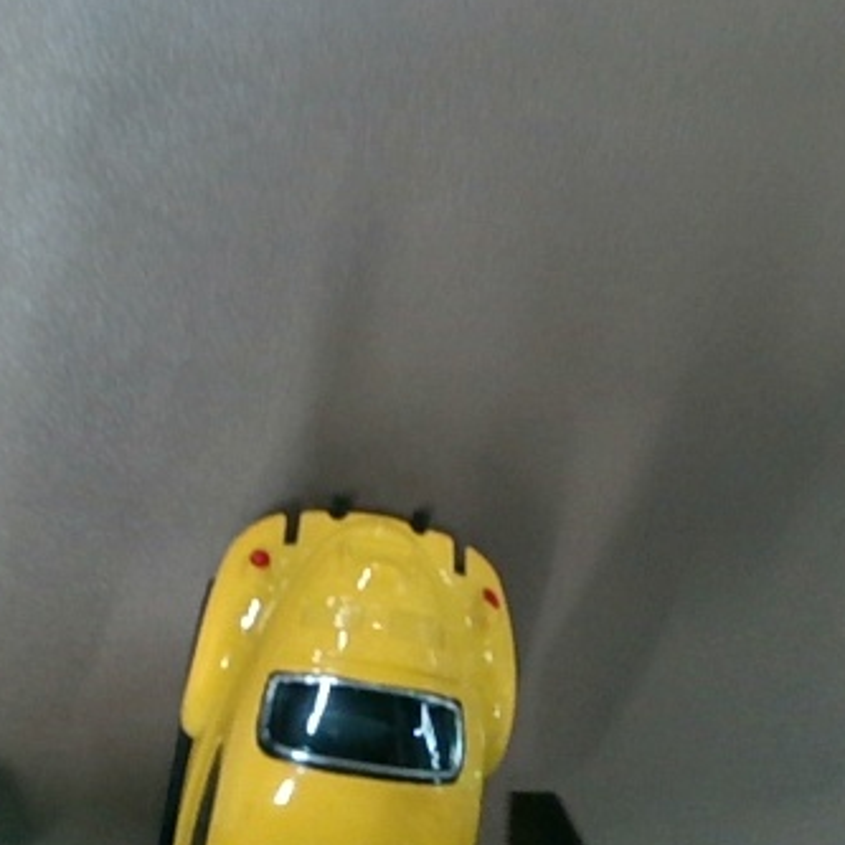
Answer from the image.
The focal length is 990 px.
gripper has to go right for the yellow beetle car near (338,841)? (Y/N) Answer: Y
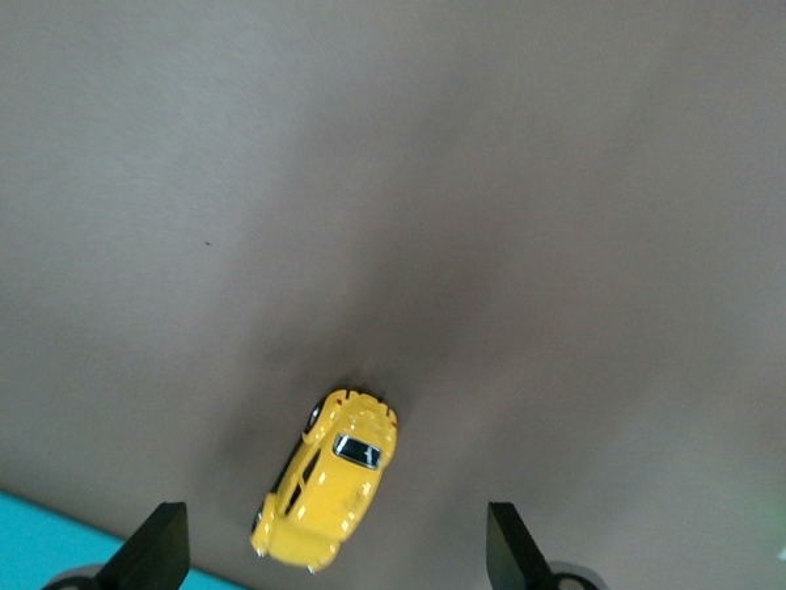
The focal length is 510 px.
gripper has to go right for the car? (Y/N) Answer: N
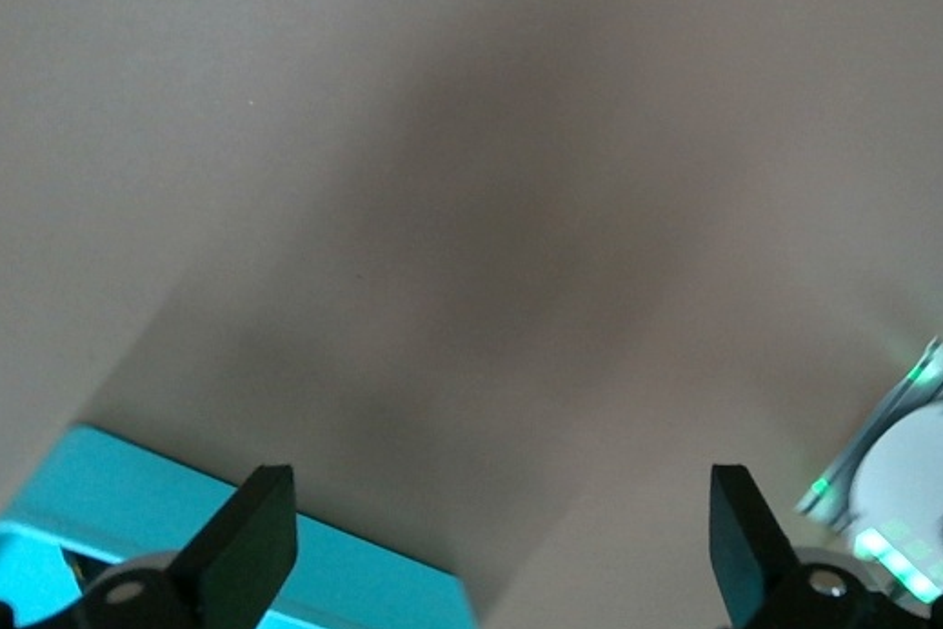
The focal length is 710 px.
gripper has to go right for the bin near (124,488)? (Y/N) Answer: N
